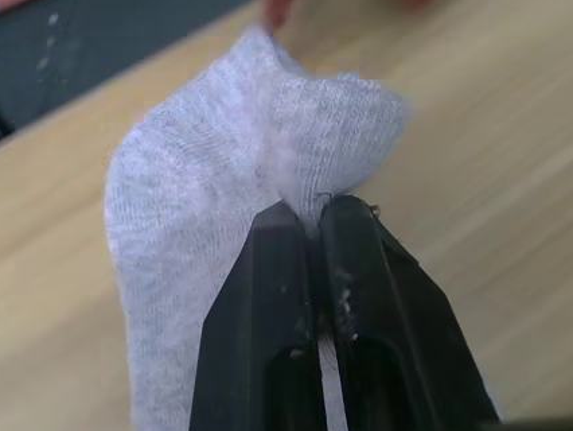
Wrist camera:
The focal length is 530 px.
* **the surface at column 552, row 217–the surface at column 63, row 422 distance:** 14 centimetres
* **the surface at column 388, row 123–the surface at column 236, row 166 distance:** 4 centimetres
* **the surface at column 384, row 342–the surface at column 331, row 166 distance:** 4 centimetres
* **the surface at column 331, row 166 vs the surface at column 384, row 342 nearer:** the surface at column 384, row 342
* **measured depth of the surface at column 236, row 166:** 12 centimetres
